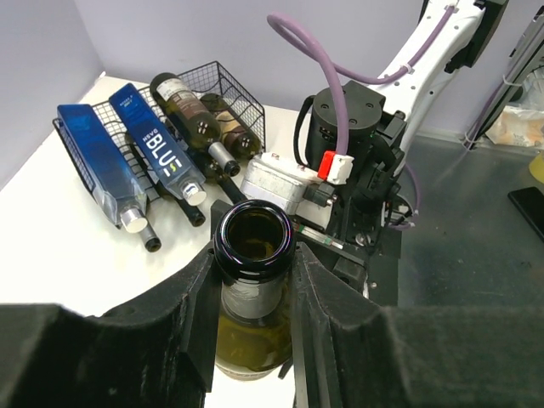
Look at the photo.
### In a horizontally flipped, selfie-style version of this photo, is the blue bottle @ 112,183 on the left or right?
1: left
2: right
2

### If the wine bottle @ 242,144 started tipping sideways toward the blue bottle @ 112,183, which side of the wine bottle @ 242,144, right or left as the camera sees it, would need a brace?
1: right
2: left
2

